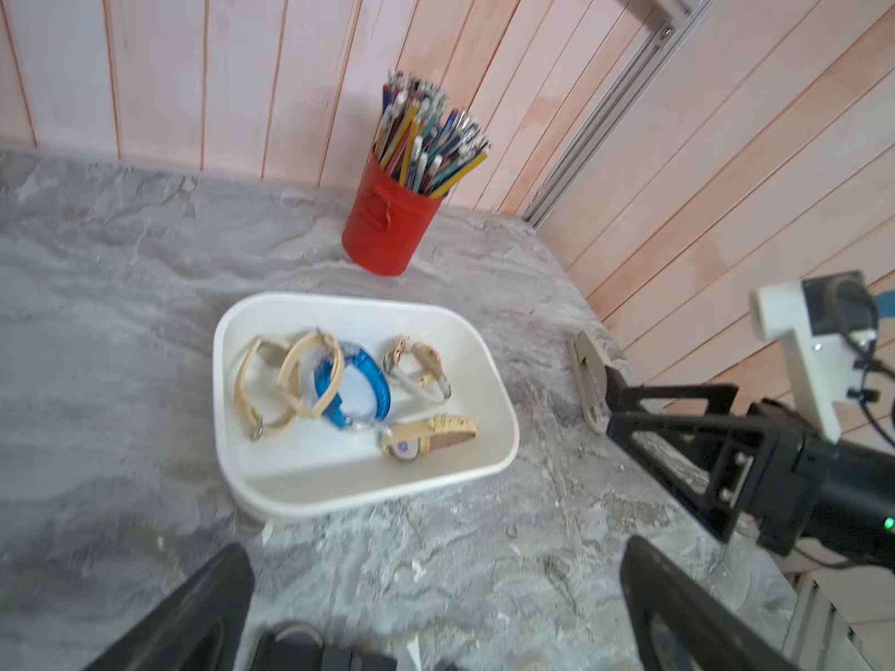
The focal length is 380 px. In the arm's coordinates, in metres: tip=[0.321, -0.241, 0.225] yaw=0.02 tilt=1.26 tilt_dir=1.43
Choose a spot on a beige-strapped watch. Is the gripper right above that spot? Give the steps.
Beige-strapped watch: at (409, 439)
Where the gripper would land: (291, 648)
Gap right in the picture ~ 0.070 m
Gap up in the picture ~ 0.148 m
Picture right, in the arm's axes = (cos(yaw), sin(yaw)) = (cos(0.02), sin(0.02)) = (1.000, 0.020)
Picture up, in the arm's axes = (-sin(yaw), cos(yaw)) = (-0.020, 1.000)
Move = gap right * picture right + gap up * picture up = 0.070 * (1.000, 0.020) + 0.148 * (-0.020, 1.000) = (0.067, 0.149) m
Target = tip + move = (0.321, -0.241) + (0.067, 0.149) = (0.388, -0.092) m
Distance to move = sqrt(0.067**2 + 0.149**2) = 0.163 m
Lined up (within 0.02 m)? 0.163 >= 0.02, so no
